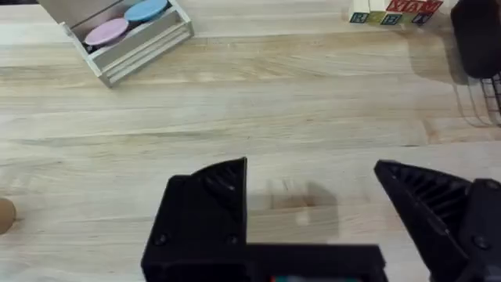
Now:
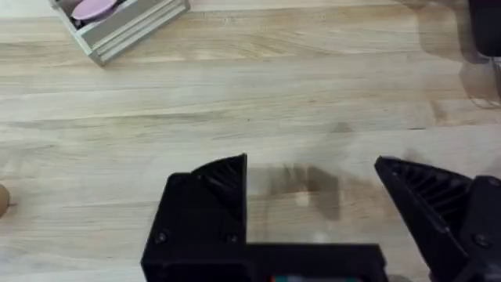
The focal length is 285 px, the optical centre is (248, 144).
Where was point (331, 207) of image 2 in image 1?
[330, 221]
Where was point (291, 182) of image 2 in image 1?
[290, 197]
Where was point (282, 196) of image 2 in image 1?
[282, 211]
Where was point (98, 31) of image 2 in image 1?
[108, 55]
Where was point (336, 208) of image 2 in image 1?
[335, 223]
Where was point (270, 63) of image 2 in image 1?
[269, 85]
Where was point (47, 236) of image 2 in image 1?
[50, 250]
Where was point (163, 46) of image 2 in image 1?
[169, 69]
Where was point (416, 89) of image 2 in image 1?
[409, 108]
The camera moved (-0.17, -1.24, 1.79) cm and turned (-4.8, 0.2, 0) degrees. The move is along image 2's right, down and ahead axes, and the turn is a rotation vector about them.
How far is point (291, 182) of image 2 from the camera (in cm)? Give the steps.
Match in image 1: (290, 197)
Lens distortion: small
Without the rotation = (290, 197) rotated by (4.8, -0.2, 0) degrees = (288, 173)
Disparity in y = 173 - 182 = -9 px, too small to triangulate
Estimated depth ≈ 45.0 cm
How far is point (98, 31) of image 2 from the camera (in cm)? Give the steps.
Match in image 1: (108, 55)
Lens distortion: small
Without the rotation = (108, 55) rotated by (4.8, -0.2, 0) degrees = (102, 28)
Disparity in x = 102 - 98 = 4 px, too small to triangulate
Estimated depth ≈ 46.2 cm
